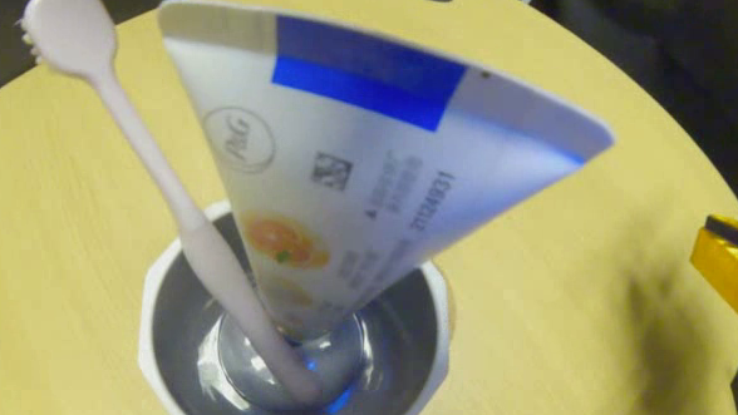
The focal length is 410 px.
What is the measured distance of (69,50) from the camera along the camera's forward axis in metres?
0.062

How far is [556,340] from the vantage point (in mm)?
244

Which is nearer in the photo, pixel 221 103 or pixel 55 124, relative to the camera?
pixel 221 103

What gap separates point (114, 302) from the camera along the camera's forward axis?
20.9cm

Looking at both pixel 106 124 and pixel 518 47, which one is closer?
pixel 106 124

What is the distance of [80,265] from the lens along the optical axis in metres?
0.218

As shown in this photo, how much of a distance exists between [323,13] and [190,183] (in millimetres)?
278

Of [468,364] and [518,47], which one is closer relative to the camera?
[468,364]

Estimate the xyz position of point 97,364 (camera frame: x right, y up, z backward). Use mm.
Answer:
(-164, -106, -186)

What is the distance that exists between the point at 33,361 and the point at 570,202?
426 mm

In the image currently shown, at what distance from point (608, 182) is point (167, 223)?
0.374 meters

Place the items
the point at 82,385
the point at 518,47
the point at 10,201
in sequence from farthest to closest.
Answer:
the point at 518,47 > the point at 10,201 > the point at 82,385

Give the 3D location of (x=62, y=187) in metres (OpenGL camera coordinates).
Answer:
(-0.235, 0.028, -0.248)

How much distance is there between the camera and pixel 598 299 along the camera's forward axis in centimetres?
26.7

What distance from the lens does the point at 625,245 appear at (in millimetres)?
299

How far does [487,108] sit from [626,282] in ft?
1.048

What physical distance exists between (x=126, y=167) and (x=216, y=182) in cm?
7.7

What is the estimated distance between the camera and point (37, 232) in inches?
8.84

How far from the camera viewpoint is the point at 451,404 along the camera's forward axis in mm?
210

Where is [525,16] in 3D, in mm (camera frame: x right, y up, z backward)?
(237, 314, -487)

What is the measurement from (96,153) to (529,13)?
1.920 feet

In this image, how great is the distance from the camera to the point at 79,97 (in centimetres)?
30.1

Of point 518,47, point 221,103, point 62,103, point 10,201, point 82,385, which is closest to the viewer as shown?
point 221,103
